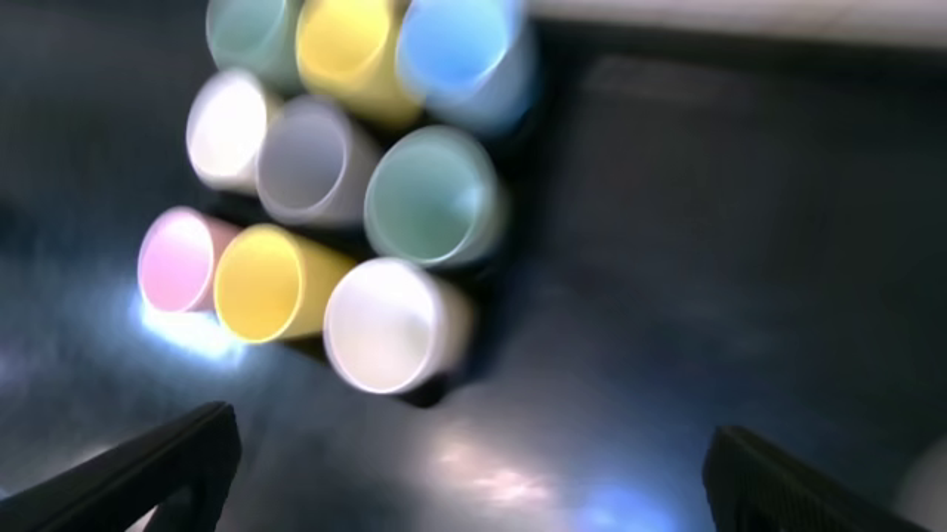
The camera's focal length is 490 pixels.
Do you know how far the fingertips are from the yellow cup at pixel (281, 272)?
(A) 285 mm
(B) 180 mm
A
What lateral correction lines the TCP up with the pink cup at pixel (188, 237)?
(A) 216 mm to the right
(B) 216 mm to the left
B
how far is the pink cup at pixel (188, 237) in front of gripper along the direction its pointing
(A) 251 mm
(B) 1692 mm
(C) 475 mm
(D) 896 mm
A
